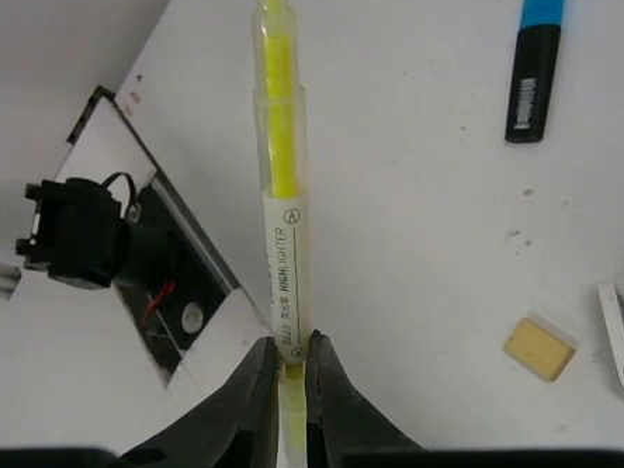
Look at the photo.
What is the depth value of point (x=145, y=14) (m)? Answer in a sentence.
Relative to the camera, point (x=145, y=14) sits at a depth of 0.734 m.

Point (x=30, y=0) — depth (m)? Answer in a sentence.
Along the camera's viewing axis, point (x=30, y=0) is 0.660 m out.

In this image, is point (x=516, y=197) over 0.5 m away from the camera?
no

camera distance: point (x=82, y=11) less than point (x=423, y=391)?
no

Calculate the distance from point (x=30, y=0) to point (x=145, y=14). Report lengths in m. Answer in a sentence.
The actual distance between point (x=30, y=0) and point (x=145, y=14) is close to 0.135 m.

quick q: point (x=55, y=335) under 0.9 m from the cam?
yes

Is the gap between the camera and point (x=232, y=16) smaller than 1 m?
yes

